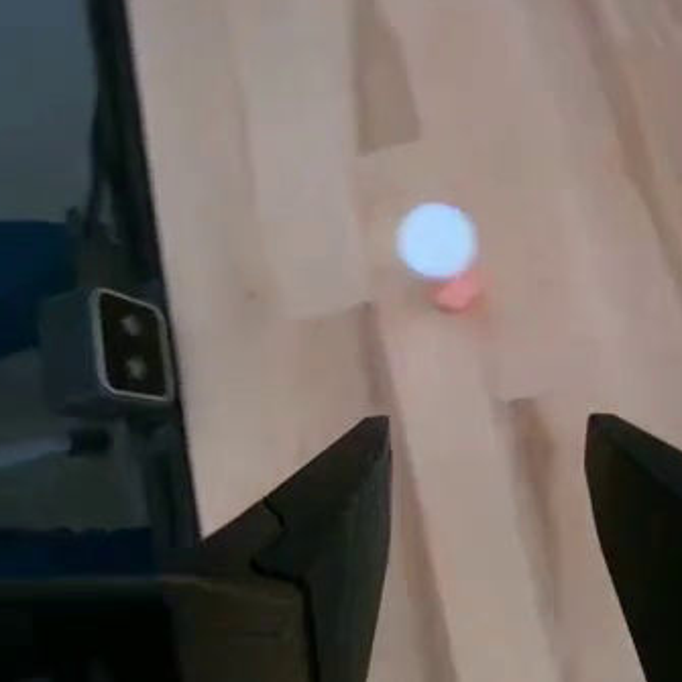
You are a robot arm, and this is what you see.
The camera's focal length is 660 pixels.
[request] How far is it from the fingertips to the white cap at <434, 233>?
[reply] 12.9 cm.
